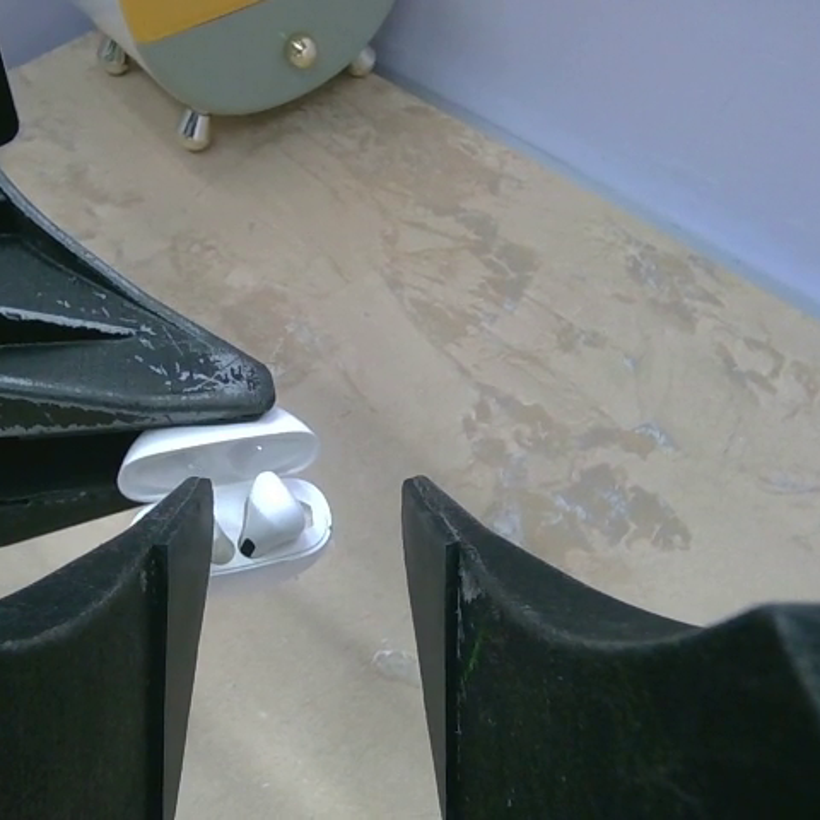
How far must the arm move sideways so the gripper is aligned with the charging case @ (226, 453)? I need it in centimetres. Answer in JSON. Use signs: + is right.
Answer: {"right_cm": -1.8}
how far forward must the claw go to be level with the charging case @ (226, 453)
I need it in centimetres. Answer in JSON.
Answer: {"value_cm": 0.8}
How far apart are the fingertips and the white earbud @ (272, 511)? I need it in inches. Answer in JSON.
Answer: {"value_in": 0.4}
